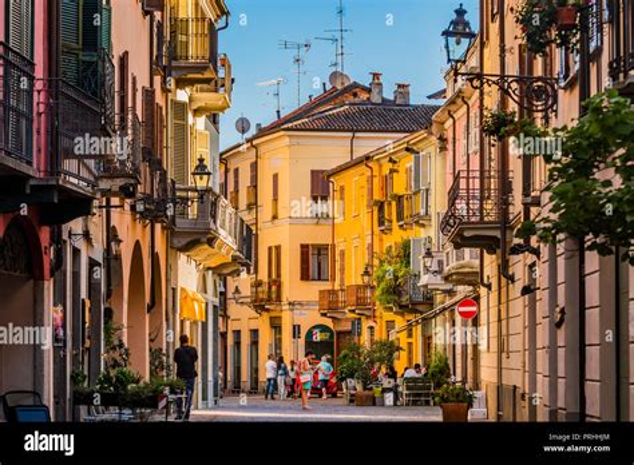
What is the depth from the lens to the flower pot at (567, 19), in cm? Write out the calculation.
Edges: (567, 5), (567, 30)
Actual span parallel to the image plane ≈ 24.5 cm
Span in the image = 30 − 5 = 25 px
Focal length ≈ 2030 px
Distance = focal length × actual span ÷ span in the image = 2030 × 24.5 ÷ 25 = 1989.4 cm
